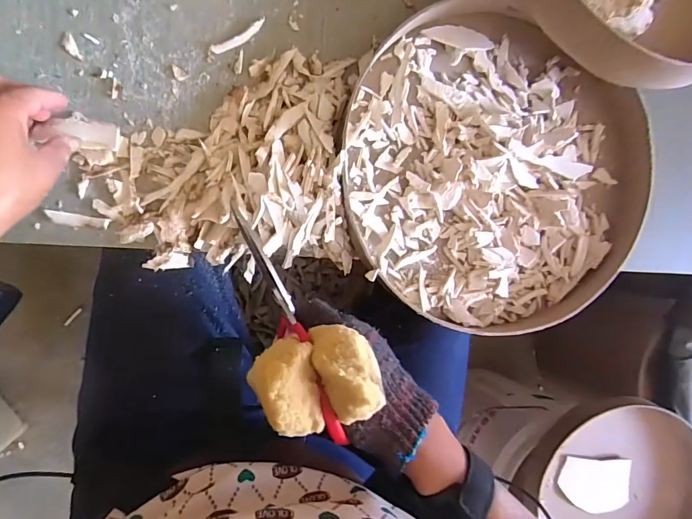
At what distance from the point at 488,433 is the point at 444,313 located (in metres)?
0.442

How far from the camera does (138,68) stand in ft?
1.139

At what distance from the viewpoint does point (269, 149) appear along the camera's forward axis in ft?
1.119

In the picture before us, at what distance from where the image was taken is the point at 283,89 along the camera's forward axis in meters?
0.367

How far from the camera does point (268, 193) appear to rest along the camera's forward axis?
12.93 inches

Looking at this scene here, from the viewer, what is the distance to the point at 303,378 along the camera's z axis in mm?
256

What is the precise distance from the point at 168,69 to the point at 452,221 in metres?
0.296

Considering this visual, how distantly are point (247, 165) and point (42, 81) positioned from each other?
186 millimetres

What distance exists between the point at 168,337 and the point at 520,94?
0.416 meters

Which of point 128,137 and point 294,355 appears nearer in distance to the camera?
point 294,355

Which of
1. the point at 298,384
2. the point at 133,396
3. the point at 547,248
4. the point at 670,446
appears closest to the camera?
the point at 298,384

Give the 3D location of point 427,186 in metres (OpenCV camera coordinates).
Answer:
(0.076, -0.068, 0.383)

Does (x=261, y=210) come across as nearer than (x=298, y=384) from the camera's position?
No

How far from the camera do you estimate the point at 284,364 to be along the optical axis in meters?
0.251

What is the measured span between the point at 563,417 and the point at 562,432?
0.029 meters

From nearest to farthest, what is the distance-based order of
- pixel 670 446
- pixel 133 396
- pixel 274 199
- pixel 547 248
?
pixel 274 199, pixel 133 396, pixel 547 248, pixel 670 446

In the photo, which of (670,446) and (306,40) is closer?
(306,40)

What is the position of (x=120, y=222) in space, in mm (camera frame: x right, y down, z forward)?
(-201, -33, 356)

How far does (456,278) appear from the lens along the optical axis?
1.332 feet

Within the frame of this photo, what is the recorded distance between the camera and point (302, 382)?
10.07 inches

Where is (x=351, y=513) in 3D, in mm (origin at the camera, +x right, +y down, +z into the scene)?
(3, 139, 229)

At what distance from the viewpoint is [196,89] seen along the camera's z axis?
358 mm

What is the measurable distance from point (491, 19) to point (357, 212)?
0.226 metres
